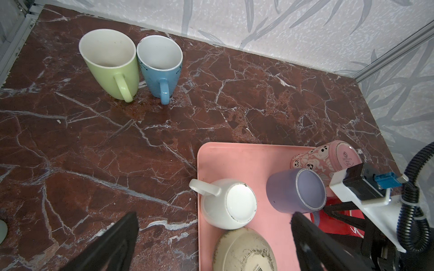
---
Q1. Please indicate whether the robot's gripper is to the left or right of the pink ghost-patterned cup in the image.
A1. Left.

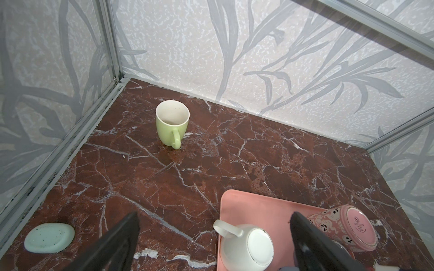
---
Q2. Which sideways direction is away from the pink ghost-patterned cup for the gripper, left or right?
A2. Left.

